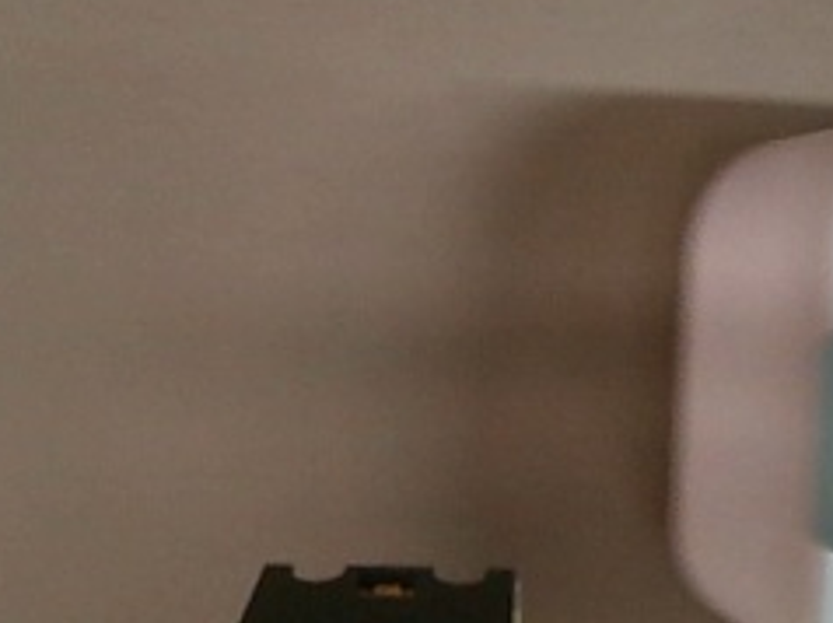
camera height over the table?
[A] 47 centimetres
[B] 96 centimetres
A
